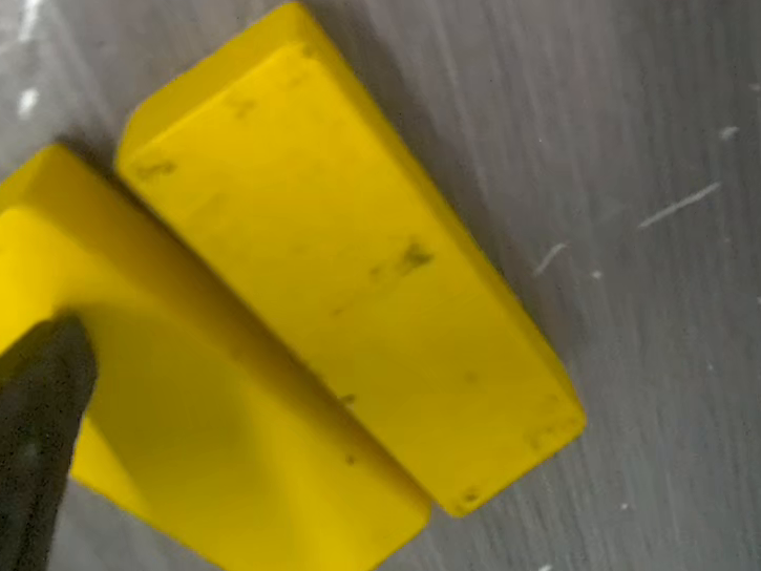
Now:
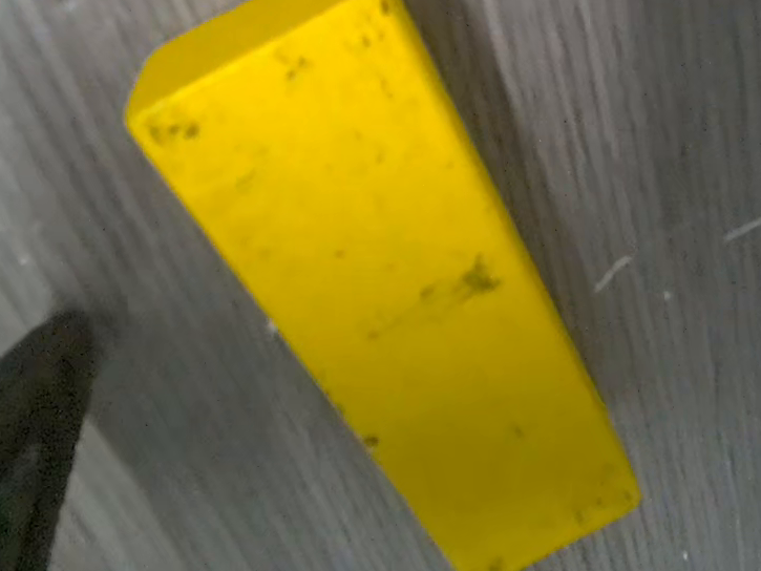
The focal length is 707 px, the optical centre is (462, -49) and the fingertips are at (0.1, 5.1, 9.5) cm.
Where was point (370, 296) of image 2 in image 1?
[329, 280]
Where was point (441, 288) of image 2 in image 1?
[386, 266]
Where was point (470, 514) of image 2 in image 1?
[441, 452]
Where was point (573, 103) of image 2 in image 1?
[513, 117]
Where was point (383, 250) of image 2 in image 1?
[335, 241]
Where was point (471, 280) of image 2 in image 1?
[410, 257]
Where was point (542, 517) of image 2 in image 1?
[502, 448]
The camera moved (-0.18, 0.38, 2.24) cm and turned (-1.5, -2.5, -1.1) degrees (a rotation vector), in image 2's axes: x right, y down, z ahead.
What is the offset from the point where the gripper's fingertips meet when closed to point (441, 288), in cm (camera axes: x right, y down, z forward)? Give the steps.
Match in image 1: (386, 266)
Lens distortion: small
With the camera's turn undone = (386, 266) rotated by (1.5, 2.5, 1.1) degrees = (412, 242)
Parallax in y = 242 − 288 = -46 px
Pixels from centre = 242 − (-49) = 291 px
Depth = (focal length × move down − pixels from centre × move ahead) ÷ parallax = (707 × 0.38 − 291 × 2.24) ÷ (-46) = (268.66 − 651.84) ÷ (-46) = -383.18 ÷ (-46) = 8.3 cm
Right of the camera ≈ -0.2 cm
Down from the camera ≈ 3.7 cm
From the fingertips = (right, down, depth) − fingertips = (-0.2, 3.7, 8.3) − (0.1, 5.1, 9.5) = (-0.3, -1.4, -1.2) cm
Between the fingers? maybe
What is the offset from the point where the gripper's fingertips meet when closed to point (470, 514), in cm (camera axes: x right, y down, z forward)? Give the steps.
Match in image 1: (441, 452)
Lens distortion: small
With the camera's turn undone = (441, 452) rotated by (1.5, 2.5, 1.1) degrees = (463, 424)
Parallax in y = 424 − 514 = -90 px
Pixels from centre = 424 − (-49) = 473 px
Depth = (focal length × move down − pixels from centre × move ahead) ÷ parallax = (707 × 0.38 − 473 × 2.24) ÷ (-90) = (268.66 − 1059.52) ÷ (-90) = -790.86 ÷ (-90) = 8.8 cm
Right of the camera ≈ 0.1 cm
Down from the camera ≈ 6.5 cm
From the fingertips = (right, down, depth) − fingertips = (0.1, 6.5, 8.8) − (0.1, 5.1, 9.5) = (0.0, 1.4, -0.7) cm
Between the fingers? maybe
